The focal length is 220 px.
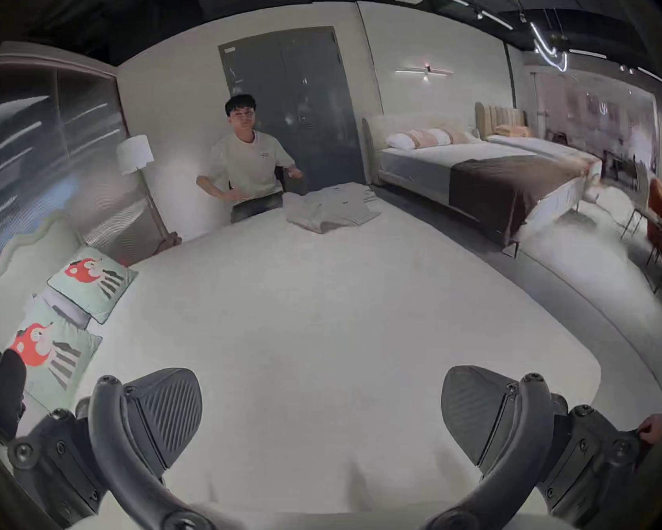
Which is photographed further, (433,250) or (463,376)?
(433,250)

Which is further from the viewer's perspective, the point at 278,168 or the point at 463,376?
the point at 278,168

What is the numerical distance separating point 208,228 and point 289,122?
1.647 metres

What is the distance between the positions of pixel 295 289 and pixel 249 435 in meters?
0.398

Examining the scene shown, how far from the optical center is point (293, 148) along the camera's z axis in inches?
97.88

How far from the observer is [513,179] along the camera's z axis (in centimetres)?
109.2

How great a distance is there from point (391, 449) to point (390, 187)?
2.802 m

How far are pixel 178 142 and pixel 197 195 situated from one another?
706mm

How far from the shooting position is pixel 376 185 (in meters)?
2.980

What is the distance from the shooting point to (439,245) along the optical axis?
2.190 feet

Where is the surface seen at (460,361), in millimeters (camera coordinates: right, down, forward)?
(247, 183, 357)

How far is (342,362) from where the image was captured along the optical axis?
414 mm

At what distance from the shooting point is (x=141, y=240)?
178.1cm

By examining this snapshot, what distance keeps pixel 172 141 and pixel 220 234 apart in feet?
6.304

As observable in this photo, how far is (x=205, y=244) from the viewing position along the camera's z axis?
1072 mm

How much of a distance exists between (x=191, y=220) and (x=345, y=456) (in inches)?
114.35

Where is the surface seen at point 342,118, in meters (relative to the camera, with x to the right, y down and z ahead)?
(0.158, -1.861, 2.457)

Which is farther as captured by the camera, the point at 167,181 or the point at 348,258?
the point at 167,181

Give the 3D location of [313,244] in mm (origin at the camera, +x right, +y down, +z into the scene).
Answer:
(-65, -77, 823)

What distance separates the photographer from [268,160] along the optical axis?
1343mm

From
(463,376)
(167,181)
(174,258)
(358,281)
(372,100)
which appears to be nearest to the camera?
(463,376)

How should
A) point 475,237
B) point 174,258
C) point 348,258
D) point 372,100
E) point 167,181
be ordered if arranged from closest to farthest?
point 348,258 → point 174,258 → point 475,237 → point 167,181 → point 372,100

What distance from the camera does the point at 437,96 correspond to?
8.341ft
